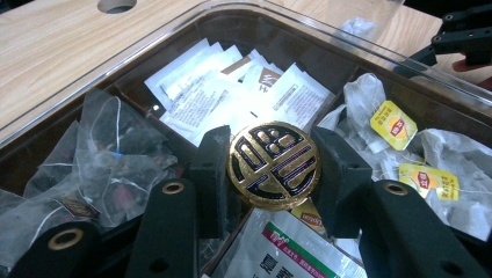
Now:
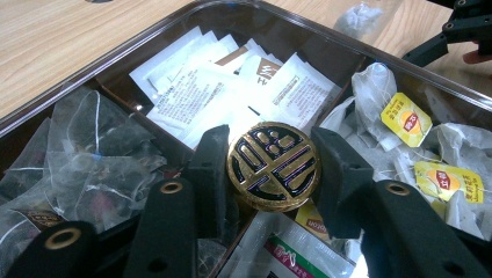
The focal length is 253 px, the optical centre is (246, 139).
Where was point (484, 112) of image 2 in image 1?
[464, 119]
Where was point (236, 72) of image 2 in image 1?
[240, 80]
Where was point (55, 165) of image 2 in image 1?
[82, 161]
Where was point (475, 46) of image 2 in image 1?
[463, 57]
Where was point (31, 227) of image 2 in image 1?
[66, 213]
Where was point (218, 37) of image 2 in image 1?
[224, 48]
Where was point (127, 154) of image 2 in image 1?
[143, 153]
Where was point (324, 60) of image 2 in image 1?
[320, 70]
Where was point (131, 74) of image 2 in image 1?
[146, 82]
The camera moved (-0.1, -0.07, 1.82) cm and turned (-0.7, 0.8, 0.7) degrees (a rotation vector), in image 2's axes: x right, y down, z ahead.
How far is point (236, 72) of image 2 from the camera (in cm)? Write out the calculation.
In image 1: (240, 80)
Lens distortion: small
Without the rotation = (240, 80) rotated by (0.7, -0.8, -0.7) degrees = (236, 77)
Shift in y = 77 - 72 = 5 px, too small to triangulate
Depth by eye: about 19.0 cm
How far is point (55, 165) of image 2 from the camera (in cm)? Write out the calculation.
In image 1: (82, 161)
Lens distortion: small
Without the rotation = (82, 161) rotated by (0.7, -0.8, -0.7) degrees = (77, 160)
Shift in x = 77 - 55 = 22 px
Pixels from centre = 77 - 246 = -169 px
Depth = (focal length * move right - pixels from centre * move ahead) / shift = (253 * (-0.1) - (-169) * 1.82) / 22 = (-25.3 - (-307.58)) / 22 = 282.28 / 22 = 12.8 cm
